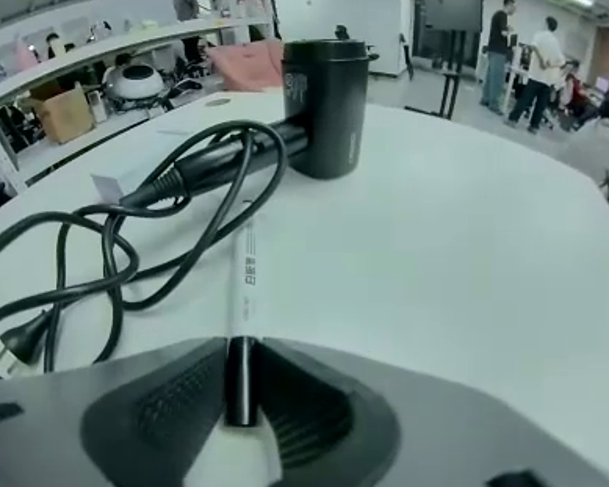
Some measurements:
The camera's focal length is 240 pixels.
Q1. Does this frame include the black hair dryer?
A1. Yes

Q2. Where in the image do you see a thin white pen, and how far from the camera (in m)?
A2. (246, 248), 0.161 metres

